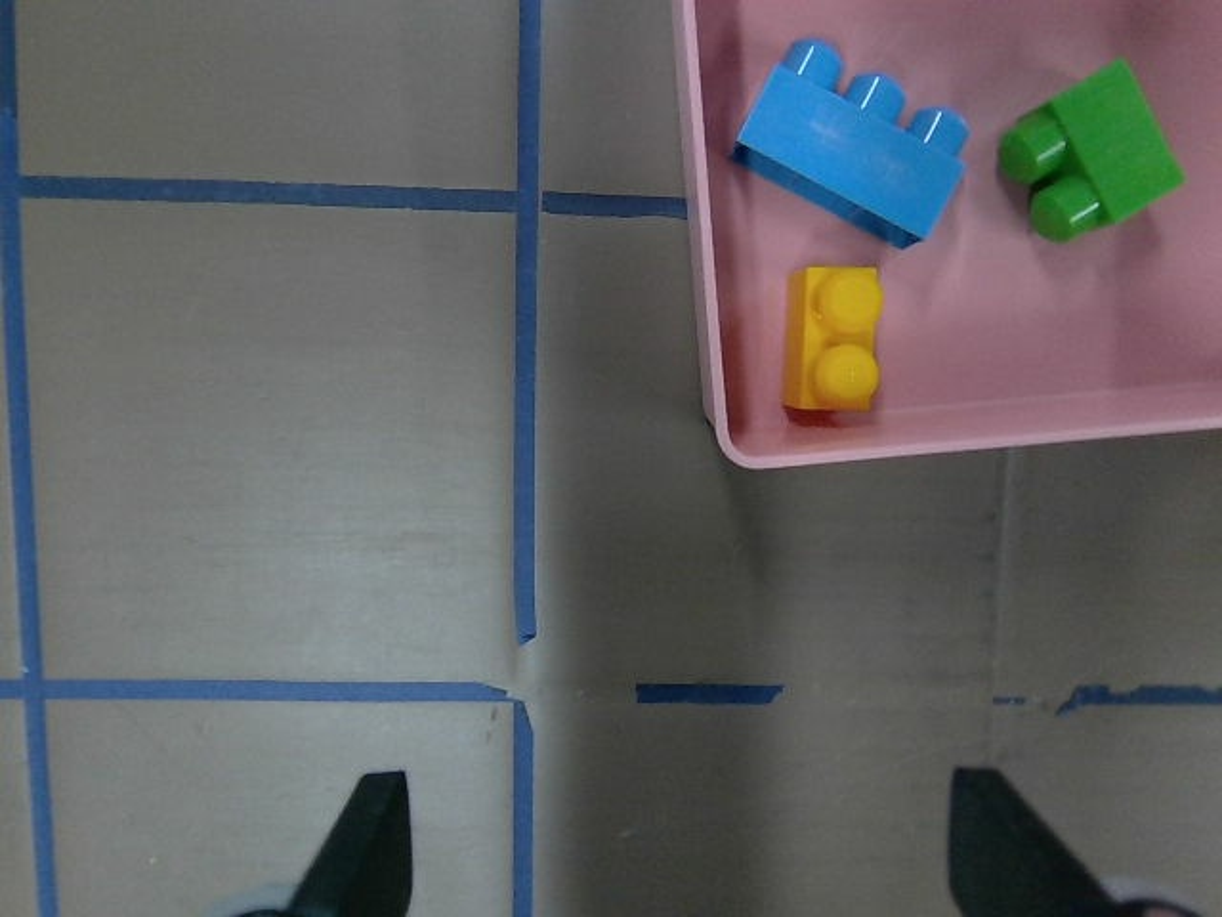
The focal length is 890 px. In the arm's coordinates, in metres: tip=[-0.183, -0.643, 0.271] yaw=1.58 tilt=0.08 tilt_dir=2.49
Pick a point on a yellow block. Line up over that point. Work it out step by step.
Yellow block: pixel (833, 300)
Spot straight below the gripper: (619, 549)
Error right in the image ≈ 0.089 m
Error up in the image ≈ 0.112 m
Image right, in the arm's axes = (cos(yaw), sin(yaw)) = (cos(1.58), sin(1.58)) = (-0.009, 1.000)
Image up, in the arm's axes = (-sin(yaw), cos(yaw)) = (-1.000, -0.009)
Move = error right · image right + error up · image up = 0.089 · (-0.009, 1.000) + 0.112 · (-1.000, -0.009) = (-0.113, 0.088) m
Goal = tip + move = (-0.183, -0.643) + (-0.113, 0.088) = (-0.296, -0.555) m
Distance to move = √((-0.113)² + 0.088²) = 0.143 m
Lined up already (within 0.02 m)? 0.143 ≥ 0.02, so no
